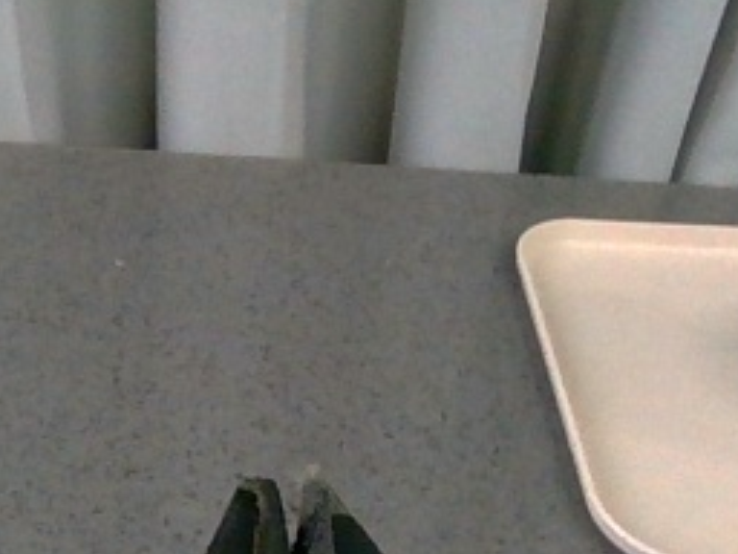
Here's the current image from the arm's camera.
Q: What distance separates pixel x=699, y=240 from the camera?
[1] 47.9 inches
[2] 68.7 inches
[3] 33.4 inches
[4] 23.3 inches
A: [4]
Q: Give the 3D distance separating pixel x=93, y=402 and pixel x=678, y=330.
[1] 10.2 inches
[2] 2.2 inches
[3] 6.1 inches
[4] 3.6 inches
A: [1]
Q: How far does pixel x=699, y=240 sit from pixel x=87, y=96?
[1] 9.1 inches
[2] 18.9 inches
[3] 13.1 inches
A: [3]
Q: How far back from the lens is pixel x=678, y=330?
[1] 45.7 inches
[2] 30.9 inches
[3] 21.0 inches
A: [3]
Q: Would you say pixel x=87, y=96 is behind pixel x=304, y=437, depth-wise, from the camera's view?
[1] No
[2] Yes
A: [2]
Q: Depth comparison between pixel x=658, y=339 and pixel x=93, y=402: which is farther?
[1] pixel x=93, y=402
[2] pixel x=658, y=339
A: [2]
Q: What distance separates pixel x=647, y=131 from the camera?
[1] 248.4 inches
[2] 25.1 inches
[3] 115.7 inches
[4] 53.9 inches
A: [2]
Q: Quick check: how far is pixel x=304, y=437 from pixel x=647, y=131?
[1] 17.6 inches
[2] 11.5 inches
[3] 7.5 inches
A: [2]
